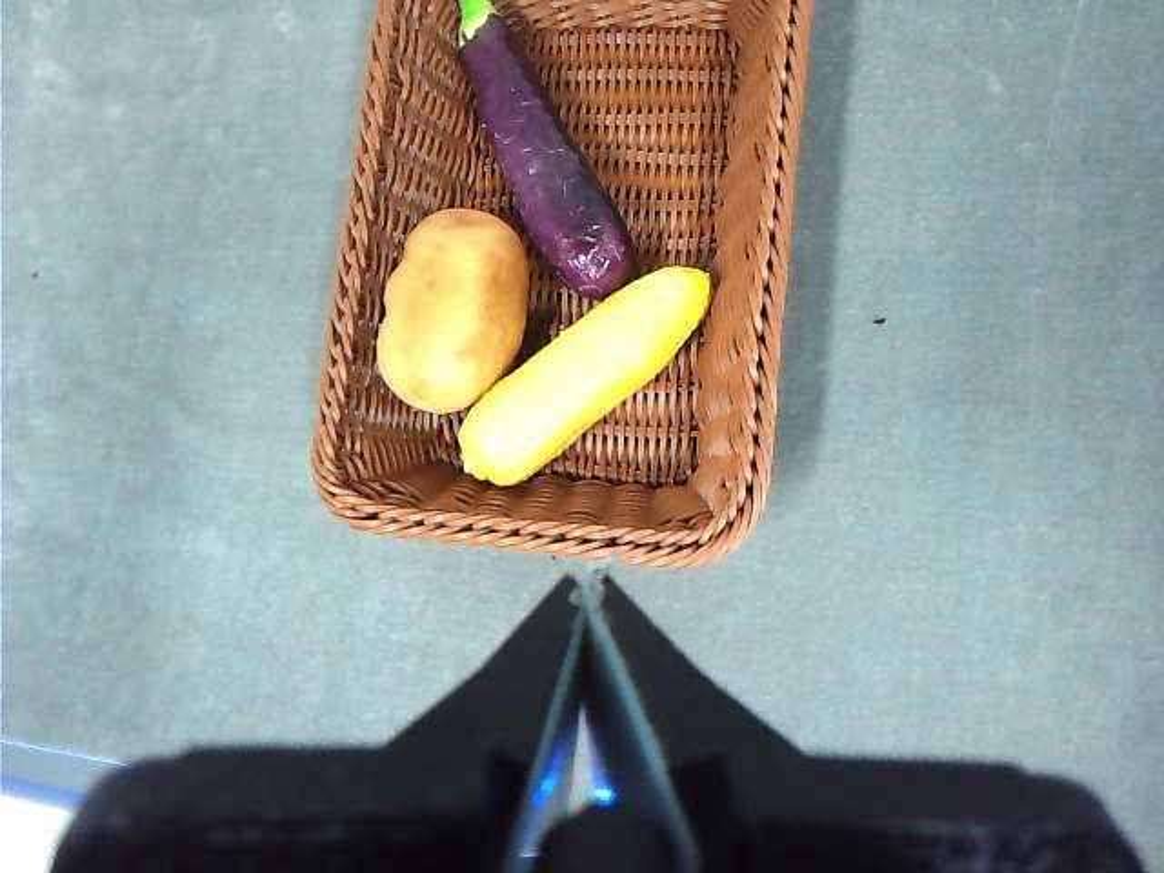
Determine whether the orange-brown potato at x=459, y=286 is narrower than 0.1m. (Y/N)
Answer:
Y
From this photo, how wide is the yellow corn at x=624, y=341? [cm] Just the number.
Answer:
3.7
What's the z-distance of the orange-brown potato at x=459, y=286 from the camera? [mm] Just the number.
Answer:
339
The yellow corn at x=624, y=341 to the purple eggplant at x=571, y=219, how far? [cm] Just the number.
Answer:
5.8
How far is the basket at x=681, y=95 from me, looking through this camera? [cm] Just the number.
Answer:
40.3
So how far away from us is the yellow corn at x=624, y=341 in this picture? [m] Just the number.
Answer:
0.347
